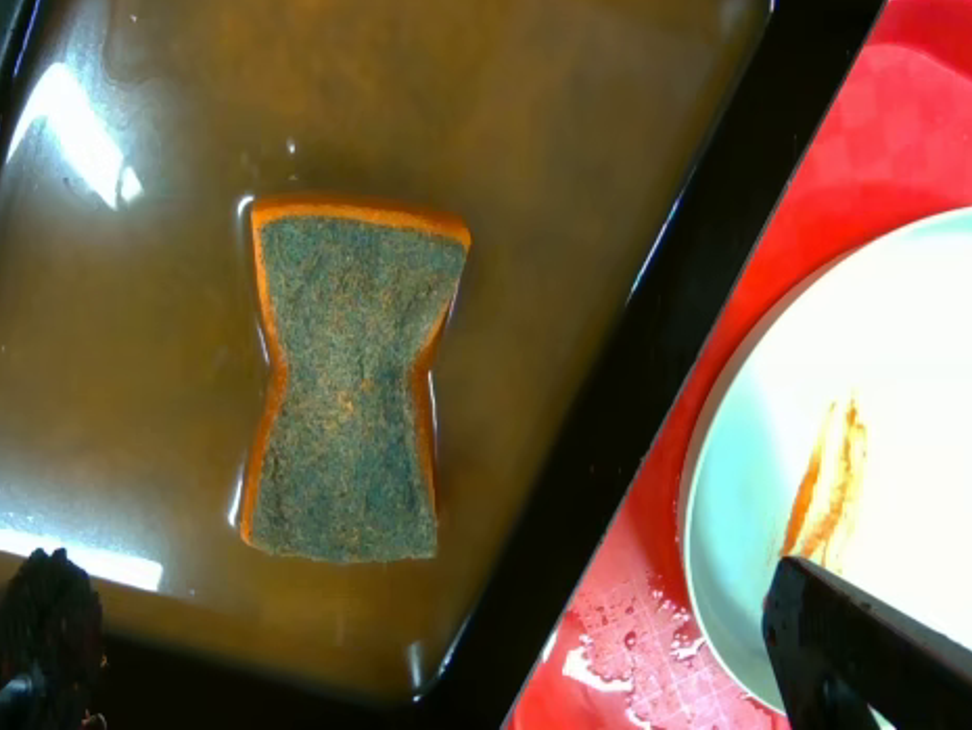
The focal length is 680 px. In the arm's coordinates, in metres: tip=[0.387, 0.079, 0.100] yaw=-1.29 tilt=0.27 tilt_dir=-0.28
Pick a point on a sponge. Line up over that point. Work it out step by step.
Sponge: pixel (350, 385)
Spot straight below the gripper: (382, 416)
Gap right in the picture ~ -0.008 m
Gap up in the picture ~ 0.009 m
Picture right, in the arm's axes = (cos(yaw), sin(yaw)) = (cos(-1.29), sin(-1.29)) = (0.277, -0.961)
Picture up, in the arm's axes = (-sin(yaw), cos(yaw)) = (0.961, 0.277)
Move = gap right * picture right + gap up * picture up = -0.008 * (0.277, -0.961) + 0.009 * (0.961, 0.277) = (0.006, 0.010) m
Goal = tip + move = (0.387, 0.079) + (0.006, 0.010) = (0.393, 0.089) m
Distance to move = sqrt(0.006**2 + 0.010**2) = 0.012 m
Already lined up (within 0.02 m)? 0.012 < 0.02, so yes
